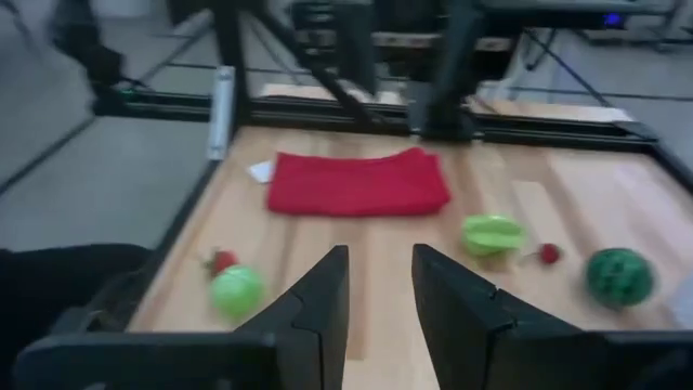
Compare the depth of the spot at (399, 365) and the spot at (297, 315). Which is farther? the spot at (399, 365)
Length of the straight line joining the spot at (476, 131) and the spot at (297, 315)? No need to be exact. 610 mm
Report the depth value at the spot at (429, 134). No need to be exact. 606 mm
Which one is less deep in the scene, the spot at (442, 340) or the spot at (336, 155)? the spot at (442, 340)
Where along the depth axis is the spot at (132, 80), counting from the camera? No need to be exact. 634 mm
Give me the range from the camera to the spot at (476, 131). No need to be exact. 611 mm
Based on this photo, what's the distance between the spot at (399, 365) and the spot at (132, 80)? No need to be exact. 651 mm
